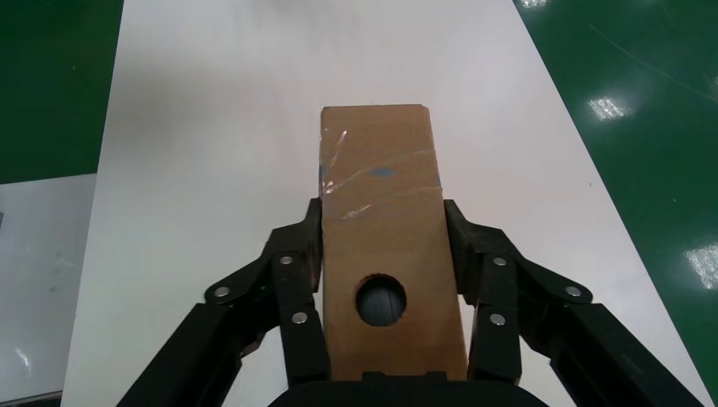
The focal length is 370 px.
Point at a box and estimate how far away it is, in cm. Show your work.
Position in the image: (382, 213)
Opposite edges: (324, 245), (448, 241)
Apparent size = sqrt((448 - 324)^2 + (245 - 241)^2) = 124 px
Real size: about 4.8 cm
Distance from the camera = focal length * real size / apparent size = 370 * 4.8 / 124 = 14.3 cm
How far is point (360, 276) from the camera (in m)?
0.14
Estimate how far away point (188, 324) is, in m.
0.09
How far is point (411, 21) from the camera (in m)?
0.49
